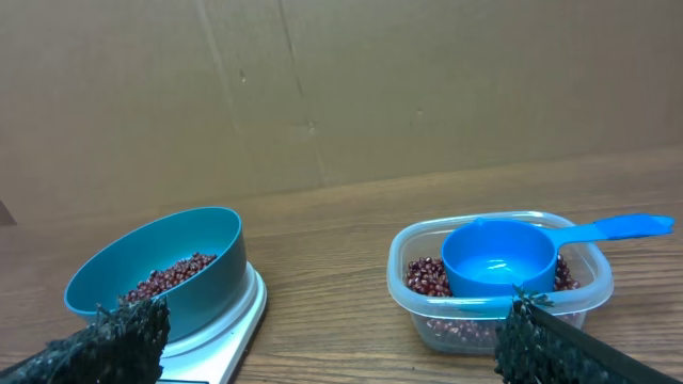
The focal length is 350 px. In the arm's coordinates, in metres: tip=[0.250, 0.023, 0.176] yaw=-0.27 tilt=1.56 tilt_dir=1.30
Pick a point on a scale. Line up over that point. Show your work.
Scale: at (203, 357)
Where the gripper would land: below the image
Gap right in the image ≈ -0.162 m
Gap up in the image ≈ 0.145 m
Image right, in the arm's axes = (cos(yaw), sin(yaw)) = (cos(-0.27), sin(-0.27)) = (0.964, -0.267)
Image up, in the arm's axes = (-sin(yaw), cos(yaw)) = (0.267, 0.964)
Move = gap right * image right + gap up * image up = -0.162 * (0.964, -0.267) + 0.145 * (0.267, 0.964) = (-0.117, 0.183) m
New position = tip + move = (0.250, 0.023) + (-0.117, 0.183) = (0.133, 0.206) m
Length of the move = sqrt((-0.117)^2 + 0.183^2) = 0.217 m
Lined up already (within 0.02 m)? 0.217 >= 0.02, so no
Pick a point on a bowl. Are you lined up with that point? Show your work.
Bowl: at (203, 229)
Where the gripper would land: below the image
Gap right in the image ≈ -0.193 m
Gap up in the image ≈ 0.285 m
Image right, in the arm's axes = (cos(yaw), sin(yaw)) = (cos(-0.27), sin(-0.27)) = (0.964, -0.267)
Image up, in the arm's axes = (-sin(yaw), cos(yaw)) = (0.267, 0.964)
Move = gap right * image right + gap up * image up = -0.193 * (0.964, -0.267) + 0.285 * (0.267, 0.964) = (-0.110, 0.326) m
New position = tip + move = (0.250, 0.023) + (-0.110, 0.326) = (0.140, 0.349) m
Length of the move = sqrt((-0.110)^2 + 0.326^2) = 0.344 m
Lined up (within 0.02 m)? 0.344 >= 0.02, so no
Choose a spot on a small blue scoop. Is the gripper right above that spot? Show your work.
Small blue scoop: at (498, 252)
Where the gripper would land: below the image
Gap right in the image ≈ 0.121 m
Gap up in the image ≈ 0.196 m
Image right, in the arm's axes = (cos(yaw), sin(yaw)) = (cos(-0.27), sin(-0.27)) = (0.964, -0.267)
Image up, in the arm's axes = (-sin(yaw), cos(yaw)) = (0.267, 0.964)
Move = gap right * image right + gap up * image up = 0.121 * (0.964, -0.267) + 0.196 * (0.267, 0.964) = (0.169, 0.157) m
New position = tip + move = (0.250, 0.023) + (0.169, 0.157) = (0.419, 0.180) m
Length of the move = sqrt(0.169^2 + 0.157^2) = 0.231 m
Lined up (within 0.02 m)? 0.231 >= 0.02, so no
